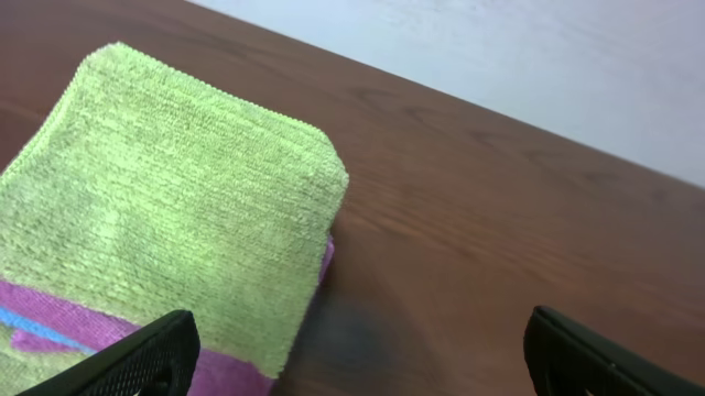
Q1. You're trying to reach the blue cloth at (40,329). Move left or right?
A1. left

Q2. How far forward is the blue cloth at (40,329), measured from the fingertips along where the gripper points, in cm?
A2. 5.2 centimetres

